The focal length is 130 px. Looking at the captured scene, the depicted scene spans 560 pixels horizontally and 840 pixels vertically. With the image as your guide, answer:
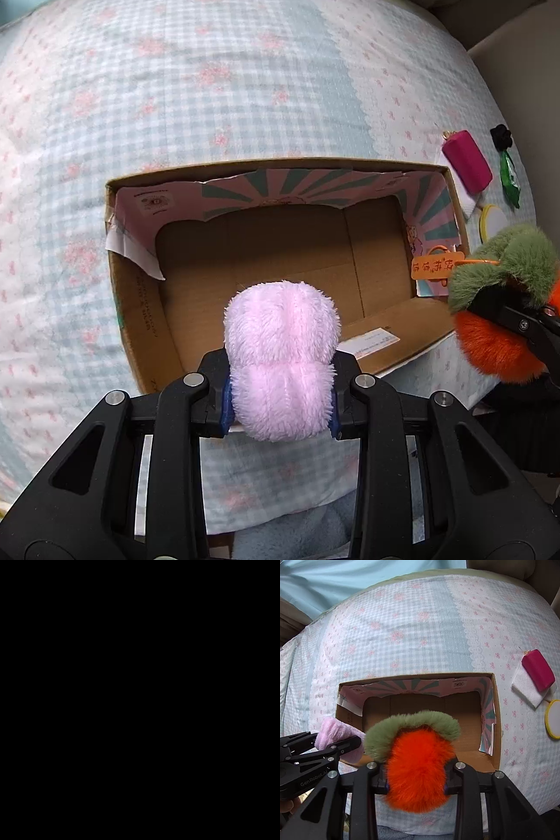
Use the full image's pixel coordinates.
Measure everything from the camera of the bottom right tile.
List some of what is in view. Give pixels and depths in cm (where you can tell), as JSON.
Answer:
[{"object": "checked bedspread", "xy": [414, 635], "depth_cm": 35.1}, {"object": "white mesh cloth", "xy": [526, 689]}, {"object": "magenta pouch", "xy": [538, 673]}]

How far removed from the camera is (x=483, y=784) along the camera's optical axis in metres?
0.062

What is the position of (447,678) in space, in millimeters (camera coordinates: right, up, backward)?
(47, 37, -222)

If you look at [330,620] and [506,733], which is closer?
[506,733]

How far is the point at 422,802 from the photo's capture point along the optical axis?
0.062m

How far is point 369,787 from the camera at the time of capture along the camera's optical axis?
57 millimetres

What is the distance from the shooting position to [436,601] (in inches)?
14.07

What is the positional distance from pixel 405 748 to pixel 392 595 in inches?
22.38

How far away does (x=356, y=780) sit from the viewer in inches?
2.38

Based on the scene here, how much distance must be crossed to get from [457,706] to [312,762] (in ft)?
0.929

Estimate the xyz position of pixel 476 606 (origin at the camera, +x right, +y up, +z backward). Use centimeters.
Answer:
(18.8, 30.8, -32.1)

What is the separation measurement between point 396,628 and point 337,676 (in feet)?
0.853

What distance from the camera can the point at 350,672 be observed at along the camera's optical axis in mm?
378

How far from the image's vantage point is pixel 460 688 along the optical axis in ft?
0.864

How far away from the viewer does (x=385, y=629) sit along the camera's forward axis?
37.8 centimetres

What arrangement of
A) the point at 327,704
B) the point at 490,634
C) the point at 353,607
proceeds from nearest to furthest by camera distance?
the point at 490,634
the point at 327,704
the point at 353,607

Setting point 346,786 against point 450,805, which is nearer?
point 346,786

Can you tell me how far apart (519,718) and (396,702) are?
0.314 meters
